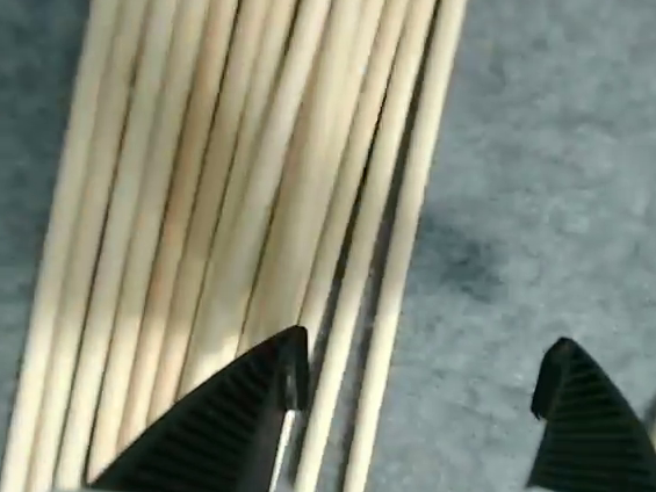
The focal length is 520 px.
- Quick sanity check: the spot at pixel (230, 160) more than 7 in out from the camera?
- No
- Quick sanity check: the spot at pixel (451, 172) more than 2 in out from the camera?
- Yes
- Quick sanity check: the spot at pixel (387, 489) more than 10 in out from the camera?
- No
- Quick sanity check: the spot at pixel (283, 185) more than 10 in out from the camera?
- No
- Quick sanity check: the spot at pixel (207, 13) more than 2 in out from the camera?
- Yes
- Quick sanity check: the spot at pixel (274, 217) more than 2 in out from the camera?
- Yes
